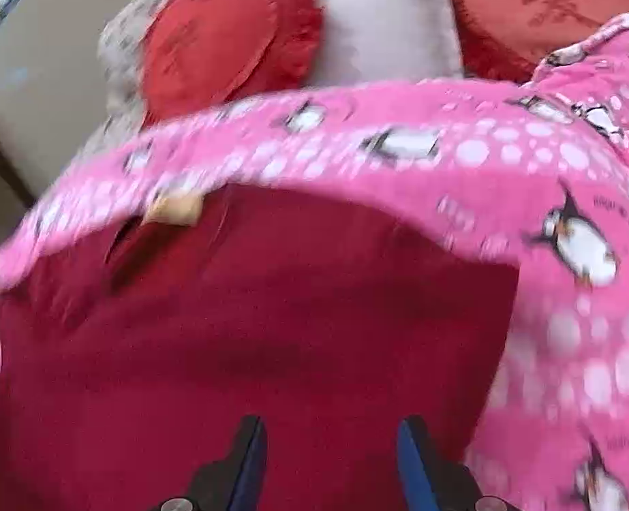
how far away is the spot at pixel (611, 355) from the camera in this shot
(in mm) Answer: The spot at pixel (611, 355) sits about 167 millimetres away.
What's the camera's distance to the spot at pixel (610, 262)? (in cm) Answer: 17.4 centimetres from the camera.
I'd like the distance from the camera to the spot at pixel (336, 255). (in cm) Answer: The spot at pixel (336, 255) sits about 19.4 centimetres away.
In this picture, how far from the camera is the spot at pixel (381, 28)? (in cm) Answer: Close to 59.3 centimetres.
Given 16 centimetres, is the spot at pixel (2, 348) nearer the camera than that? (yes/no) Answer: no
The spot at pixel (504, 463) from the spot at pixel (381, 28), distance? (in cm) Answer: 63.3 centimetres
